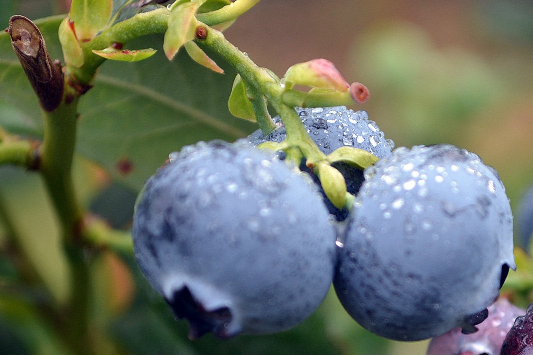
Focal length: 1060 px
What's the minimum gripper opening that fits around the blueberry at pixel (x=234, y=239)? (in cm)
1.5 cm.
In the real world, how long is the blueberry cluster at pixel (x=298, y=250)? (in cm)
2.8 cm.
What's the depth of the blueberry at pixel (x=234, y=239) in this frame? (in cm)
7.6 cm.
